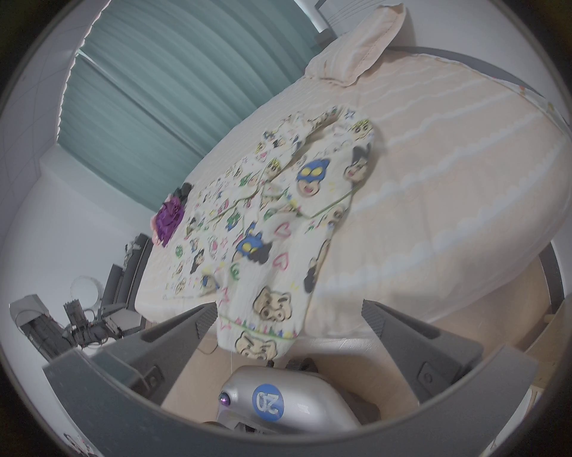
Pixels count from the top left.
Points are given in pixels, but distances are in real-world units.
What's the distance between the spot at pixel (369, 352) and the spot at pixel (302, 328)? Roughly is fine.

Approximately 43 cm.

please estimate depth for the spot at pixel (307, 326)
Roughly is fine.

Approximately 14 cm.

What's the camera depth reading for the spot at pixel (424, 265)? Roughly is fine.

Approximately 10 cm.

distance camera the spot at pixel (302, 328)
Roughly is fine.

Approximately 15 cm.

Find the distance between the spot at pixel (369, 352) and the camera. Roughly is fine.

Approximately 36 cm.

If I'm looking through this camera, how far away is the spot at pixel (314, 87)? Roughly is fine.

Approximately 50 cm.

